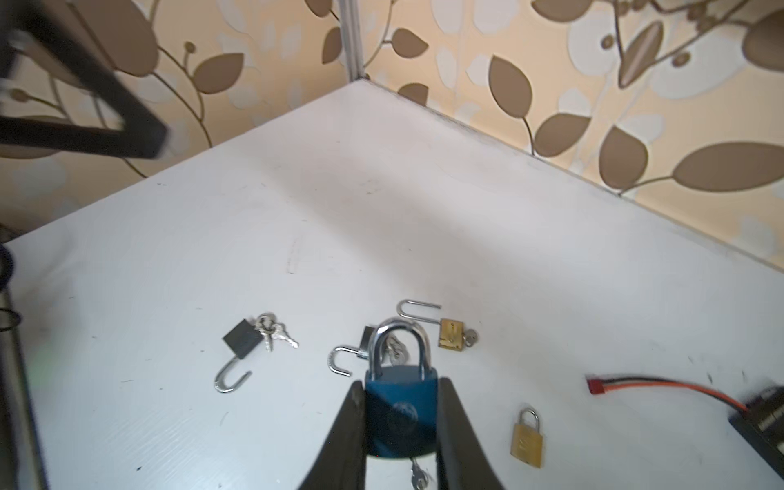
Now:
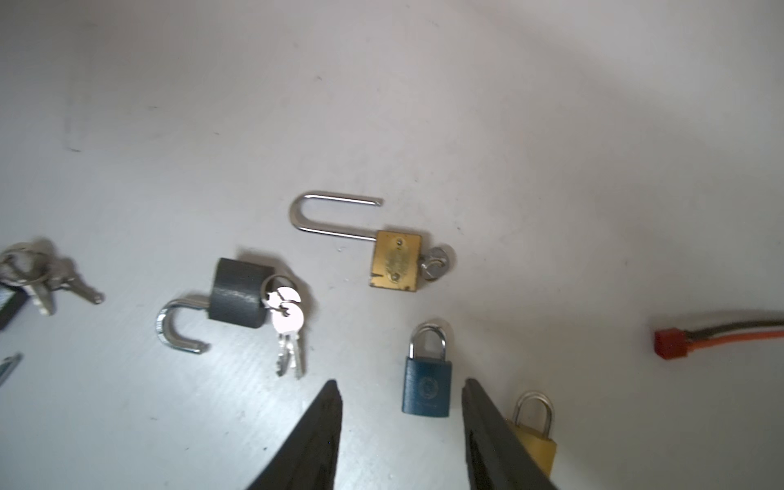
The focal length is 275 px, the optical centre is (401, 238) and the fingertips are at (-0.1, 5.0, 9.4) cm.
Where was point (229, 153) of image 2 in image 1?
[366, 280]
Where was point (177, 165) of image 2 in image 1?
[340, 284]
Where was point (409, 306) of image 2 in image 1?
[458, 359]
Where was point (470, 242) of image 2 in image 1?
[486, 329]
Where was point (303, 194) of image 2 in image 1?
[402, 300]
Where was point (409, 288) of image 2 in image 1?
[458, 346]
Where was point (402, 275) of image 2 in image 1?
[454, 339]
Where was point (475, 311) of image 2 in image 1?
[492, 363]
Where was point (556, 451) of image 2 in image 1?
[542, 437]
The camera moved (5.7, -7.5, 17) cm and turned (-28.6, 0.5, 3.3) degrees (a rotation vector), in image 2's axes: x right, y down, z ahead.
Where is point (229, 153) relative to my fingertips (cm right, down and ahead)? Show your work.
Match in image 1: (366, 280)
Lens distortion: small
Without the rotation = (366, 280) rotated by (28.6, -0.5, -3.3) degrees = (360, 141)
Parallax in x = 360 - 229 = 131 px
Pixels from centre = 360 - 401 = -41 px
Depth = (focal length * move right - pixels from centre * move ahead) / parallax = (275 * 5.7 - (-41) * 17) / 131 = (1567.5 - (-697)) / 131 = 2264.5 / 131 = 17.3 cm
Right of the camera: about -10.9 cm
Down from the camera: about -5.0 cm
Offset = (right, down, depth) - fingertips = (-10.9, -5.0, 17.3) - (-0.1, 5.0, 9.4) = (-10.8, -10.0, 7.9) cm
Between the fingers? no
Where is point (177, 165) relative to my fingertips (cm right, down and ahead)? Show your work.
Match in image 1: (340, 284)
Lens distortion: small
Without the rotation = (340, 284) rotated by (28.6, -0.5, -3.3) degrees = (334, 147)
Parallax in x = 334 - 177 = 157 px
Pixels from centre = 334 - 401 = -67 px
Depth = (focal length * move right - pixels from centre * move ahead) / parallax = (275 * 5.7 - (-67) * 17) / 157 = (1567.5 - (-1139)) / 157 = 2706.5 / 157 = 17.2 cm
Right of the camera: about -14.1 cm
Down from the camera: about -4.3 cm
Offset = (right, down, depth) - fingertips = (-14.1, -4.3, 17.2) - (-0.1, 5.0, 9.4) = (-14.0, -9.3, 7.8) cm
Between the fingers? no
